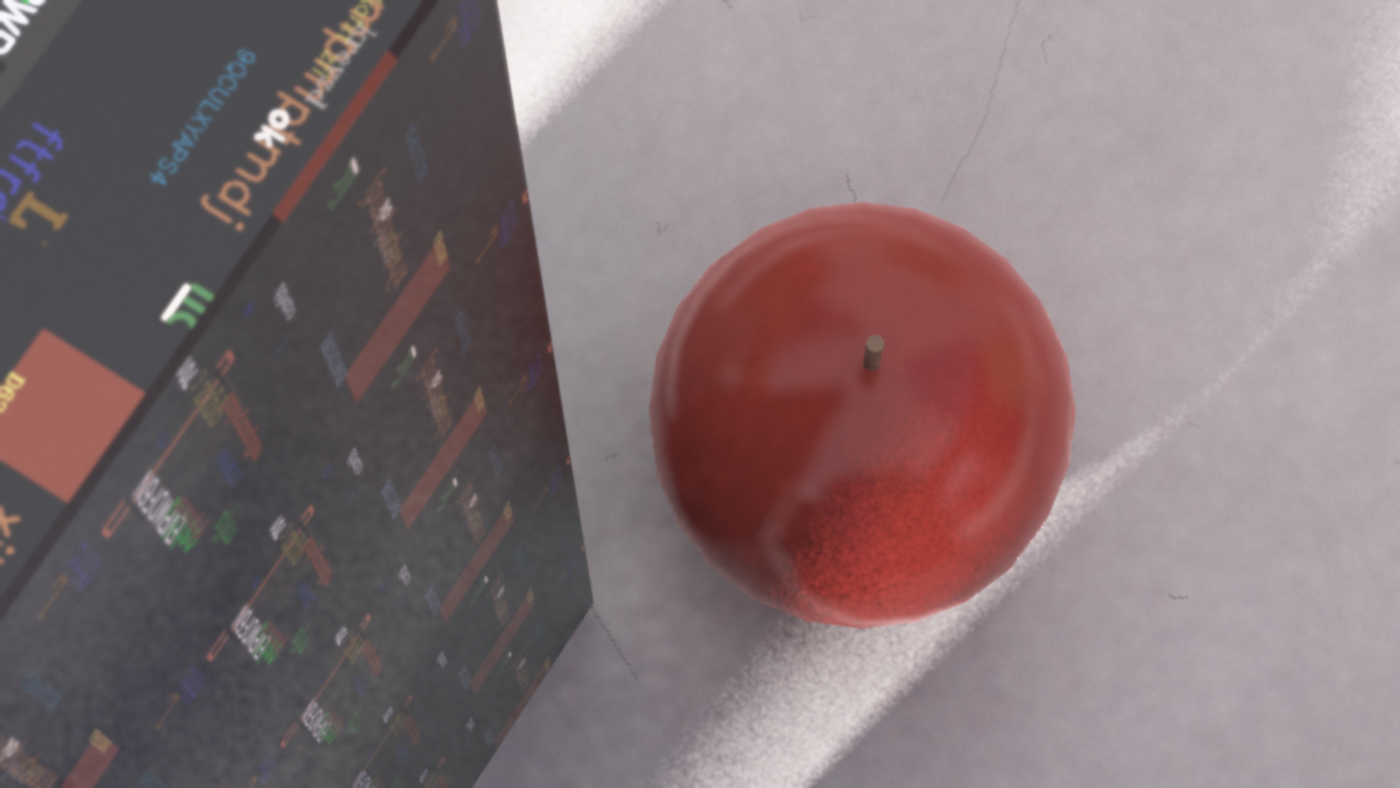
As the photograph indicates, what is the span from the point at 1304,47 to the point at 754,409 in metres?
0.135

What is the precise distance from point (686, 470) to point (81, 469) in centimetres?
23.7

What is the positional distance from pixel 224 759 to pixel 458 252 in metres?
0.065

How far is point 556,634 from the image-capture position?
487 millimetres

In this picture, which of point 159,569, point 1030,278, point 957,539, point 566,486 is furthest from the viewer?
point 1030,278

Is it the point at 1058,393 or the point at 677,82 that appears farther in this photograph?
the point at 677,82

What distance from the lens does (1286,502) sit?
1.673ft

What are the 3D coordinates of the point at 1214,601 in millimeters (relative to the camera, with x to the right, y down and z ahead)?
(83, 33, 506)

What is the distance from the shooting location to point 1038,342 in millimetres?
466

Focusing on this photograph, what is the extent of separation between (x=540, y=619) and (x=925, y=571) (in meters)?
0.057

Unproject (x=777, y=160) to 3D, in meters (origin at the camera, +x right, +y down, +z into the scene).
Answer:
(0.013, -0.039, 0.525)

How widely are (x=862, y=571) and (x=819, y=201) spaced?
86mm

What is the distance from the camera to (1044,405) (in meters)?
0.463

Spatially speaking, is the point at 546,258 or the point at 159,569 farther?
the point at 546,258

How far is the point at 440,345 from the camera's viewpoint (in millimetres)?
309

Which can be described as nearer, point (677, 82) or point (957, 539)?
point (957, 539)

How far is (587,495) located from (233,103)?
10.73 inches

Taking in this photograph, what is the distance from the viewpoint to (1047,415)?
1.523 feet

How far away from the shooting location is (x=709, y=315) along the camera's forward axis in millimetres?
466

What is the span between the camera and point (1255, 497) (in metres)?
0.510

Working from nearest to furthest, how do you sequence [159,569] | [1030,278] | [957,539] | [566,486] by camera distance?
[159,569] < [566,486] < [957,539] < [1030,278]

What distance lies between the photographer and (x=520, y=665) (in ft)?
1.546

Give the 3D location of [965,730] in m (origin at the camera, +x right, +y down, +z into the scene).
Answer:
(0.042, 0.054, 0.500)
